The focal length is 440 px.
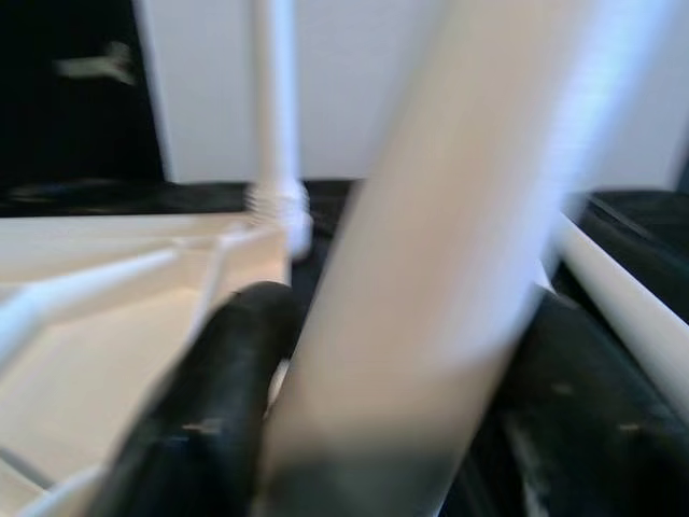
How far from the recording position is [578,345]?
61mm

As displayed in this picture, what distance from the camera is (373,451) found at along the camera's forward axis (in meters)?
0.067

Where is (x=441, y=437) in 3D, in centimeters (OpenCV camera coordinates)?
(1.6, 2.9, 6.8)

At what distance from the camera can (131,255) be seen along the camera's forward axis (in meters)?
0.346

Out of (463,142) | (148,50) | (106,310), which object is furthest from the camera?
(148,50)

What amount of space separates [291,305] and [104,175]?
2.676 feet

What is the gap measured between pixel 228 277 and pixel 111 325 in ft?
0.279

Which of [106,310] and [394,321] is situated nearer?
[394,321]

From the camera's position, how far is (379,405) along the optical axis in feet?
0.211

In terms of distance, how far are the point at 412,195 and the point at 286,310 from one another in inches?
1.25

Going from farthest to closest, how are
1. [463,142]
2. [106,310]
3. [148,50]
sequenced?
[148,50], [106,310], [463,142]

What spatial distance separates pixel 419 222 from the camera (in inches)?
2.47

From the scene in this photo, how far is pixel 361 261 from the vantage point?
0.067 m

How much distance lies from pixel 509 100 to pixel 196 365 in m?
0.058

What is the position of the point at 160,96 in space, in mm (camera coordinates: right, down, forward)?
(-259, -226, 619)

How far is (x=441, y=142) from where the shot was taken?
0.063 metres

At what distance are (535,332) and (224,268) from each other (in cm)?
28.9

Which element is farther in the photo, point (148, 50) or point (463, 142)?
point (148, 50)

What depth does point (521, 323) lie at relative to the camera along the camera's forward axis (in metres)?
0.066

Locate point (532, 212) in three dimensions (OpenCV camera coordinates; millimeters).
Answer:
(28, -6, 63)

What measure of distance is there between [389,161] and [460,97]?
1.4cm

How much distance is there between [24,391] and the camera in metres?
0.241

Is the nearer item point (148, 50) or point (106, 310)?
point (106, 310)
